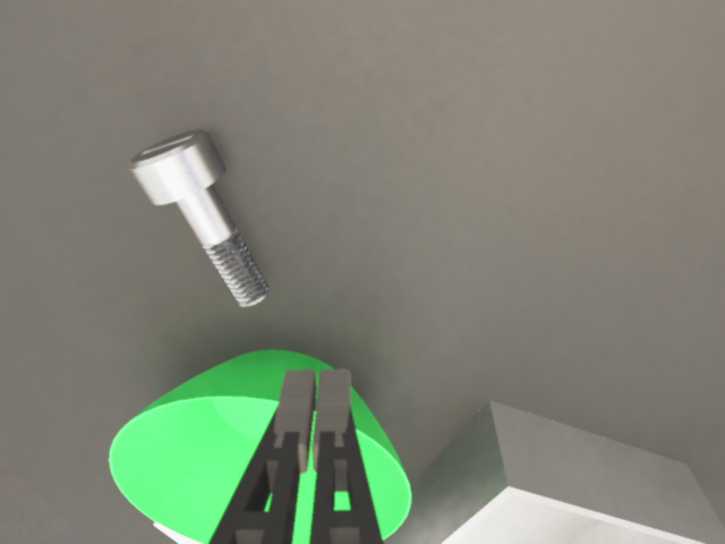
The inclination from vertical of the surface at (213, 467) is 31°.
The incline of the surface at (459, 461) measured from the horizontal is 90°.
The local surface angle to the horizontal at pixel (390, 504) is 66°.
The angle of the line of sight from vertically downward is 35°.
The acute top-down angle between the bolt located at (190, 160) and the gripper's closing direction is 72°.
